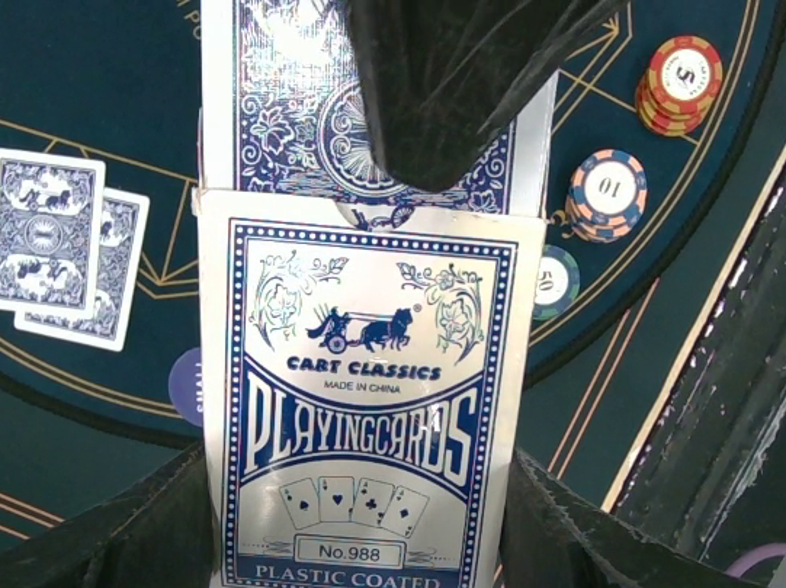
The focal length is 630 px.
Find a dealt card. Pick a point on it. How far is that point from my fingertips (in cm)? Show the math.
Where the fingertips would meet: at (358, 456), depth ~ 14.8 cm
Dealt card: at (45, 188), depth ~ 34.1 cm
Forward = object depth - fingertip depth = 34.1 - 14.8 = 19.3 cm
Right of the fingertips ~ -18.3 cm
Down from the fingertips ~ -11.6 cm
Distance = sqrt(forward**2 + right**2 + down**2) = sqrt(19.3**2 + (-18.3)**2 + (-11.6)**2) = 29.0 cm
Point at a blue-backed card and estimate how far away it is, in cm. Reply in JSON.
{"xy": [285, 138], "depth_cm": 11.3}
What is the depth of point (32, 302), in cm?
34.9
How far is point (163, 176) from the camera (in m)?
0.343
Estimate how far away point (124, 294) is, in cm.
34.8
